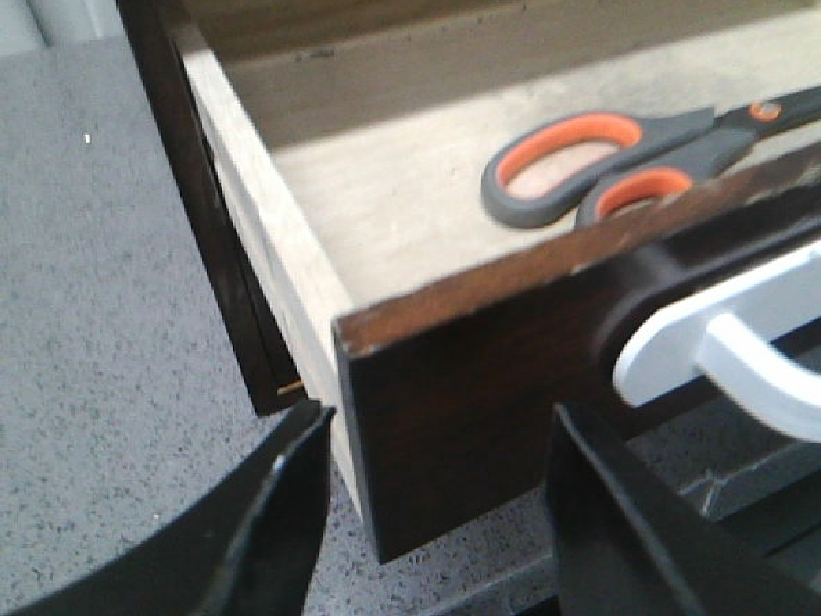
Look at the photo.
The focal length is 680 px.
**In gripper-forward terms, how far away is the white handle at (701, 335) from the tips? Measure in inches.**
1.3 inches

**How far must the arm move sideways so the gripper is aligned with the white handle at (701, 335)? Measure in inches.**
2.2 inches right

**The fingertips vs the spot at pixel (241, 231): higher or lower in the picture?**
lower

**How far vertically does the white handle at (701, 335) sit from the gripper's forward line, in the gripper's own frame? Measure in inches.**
0.2 inches up

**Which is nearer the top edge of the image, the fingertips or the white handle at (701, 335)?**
the white handle at (701, 335)

